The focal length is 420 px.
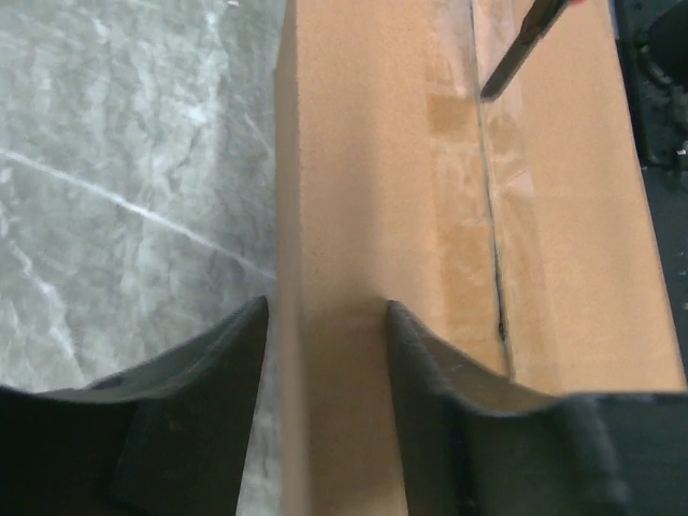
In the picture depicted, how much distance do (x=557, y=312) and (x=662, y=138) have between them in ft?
0.900

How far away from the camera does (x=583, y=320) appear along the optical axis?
0.551 ft

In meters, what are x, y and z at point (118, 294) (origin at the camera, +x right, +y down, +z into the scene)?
(-0.120, 0.018, 0.225)

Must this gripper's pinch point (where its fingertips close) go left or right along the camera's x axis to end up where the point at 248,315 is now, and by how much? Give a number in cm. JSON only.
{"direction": "left", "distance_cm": 2.2}

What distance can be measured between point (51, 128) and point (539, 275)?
0.867 ft

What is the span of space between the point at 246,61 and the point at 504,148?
0.182 meters

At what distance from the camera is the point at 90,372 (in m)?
0.214

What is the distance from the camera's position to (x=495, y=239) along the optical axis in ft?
0.546

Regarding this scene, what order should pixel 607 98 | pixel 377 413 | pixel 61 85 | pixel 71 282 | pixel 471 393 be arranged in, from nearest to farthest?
pixel 471 393 → pixel 377 413 → pixel 607 98 → pixel 71 282 → pixel 61 85

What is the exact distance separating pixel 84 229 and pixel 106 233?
0.46 inches

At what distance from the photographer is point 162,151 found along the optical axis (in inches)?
9.73

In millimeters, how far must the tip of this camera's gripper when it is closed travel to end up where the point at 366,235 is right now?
30

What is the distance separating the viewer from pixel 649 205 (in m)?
0.331

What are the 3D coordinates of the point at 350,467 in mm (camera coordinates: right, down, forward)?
(3, 65, 132)

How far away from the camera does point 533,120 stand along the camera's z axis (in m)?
0.183

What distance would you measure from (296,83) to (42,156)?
16.4cm

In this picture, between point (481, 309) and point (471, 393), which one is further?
point (481, 309)

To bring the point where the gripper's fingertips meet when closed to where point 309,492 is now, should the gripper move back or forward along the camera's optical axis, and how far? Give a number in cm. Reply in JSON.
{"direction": "back", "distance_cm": 2.0}

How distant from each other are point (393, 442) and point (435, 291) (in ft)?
0.177

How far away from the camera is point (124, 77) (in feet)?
0.822

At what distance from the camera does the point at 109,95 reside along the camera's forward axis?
0.246 meters

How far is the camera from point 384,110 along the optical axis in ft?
0.538

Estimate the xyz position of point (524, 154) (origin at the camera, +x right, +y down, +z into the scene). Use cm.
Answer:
(7.7, -4.5, 17.8)

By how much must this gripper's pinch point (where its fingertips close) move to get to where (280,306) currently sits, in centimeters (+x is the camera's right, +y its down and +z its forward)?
(-3.0, 0.9, 9.4)

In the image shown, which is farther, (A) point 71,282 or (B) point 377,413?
(A) point 71,282

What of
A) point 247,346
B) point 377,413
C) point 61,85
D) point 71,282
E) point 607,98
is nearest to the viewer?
point 247,346

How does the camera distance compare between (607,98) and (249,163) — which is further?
(249,163)
